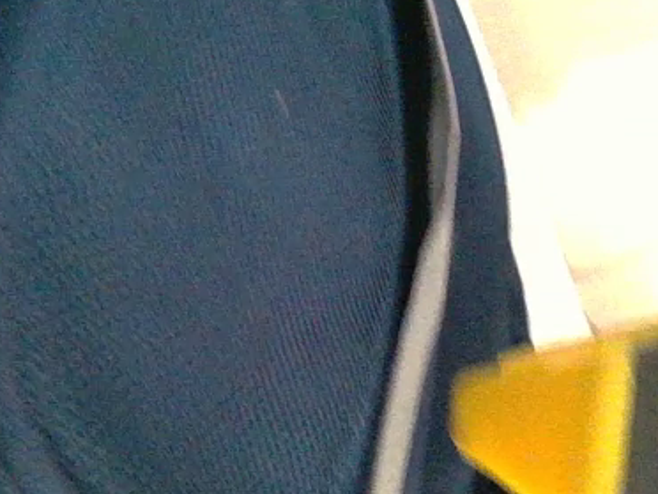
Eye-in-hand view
Q1. What's the distance to point x=177, y=105 from the camera position, in m?
A1. 0.109 meters.

Q2. Would you say point x=540, y=431 is behind point x=23, y=411, depth-wise, from the camera's view? Write 1 for yes and 0 for no.
A2. 1

Q3. Estimate the distance from the camera to point x=607, y=238. In m, please.
A3. 0.617 meters.

Q4. Report the depth value at point x=105, y=367. In m, please.
A4. 0.088 meters.

Q5. i need the depth for point x=108, y=342
In m, please.
A5. 0.089 meters.

Q6. Estimate depth: point x=91, y=124. In m, please.
A6. 0.094 meters.

Q7. How far from point x=23, y=411 is point x=91, y=124, in m?
A7. 0.040 meters.

